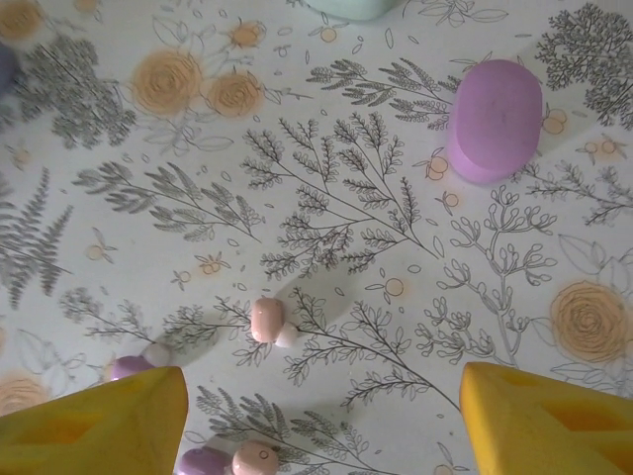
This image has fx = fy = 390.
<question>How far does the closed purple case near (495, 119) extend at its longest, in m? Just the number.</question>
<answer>0.060</answer>
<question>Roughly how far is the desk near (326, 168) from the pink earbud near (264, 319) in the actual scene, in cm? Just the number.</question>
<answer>8.5</answer>
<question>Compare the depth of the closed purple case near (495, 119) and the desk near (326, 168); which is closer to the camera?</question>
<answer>closed purple case</answer>
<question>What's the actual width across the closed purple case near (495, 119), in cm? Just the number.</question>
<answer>4.2</answer>
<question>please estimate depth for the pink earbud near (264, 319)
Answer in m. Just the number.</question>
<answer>0.184</answer>
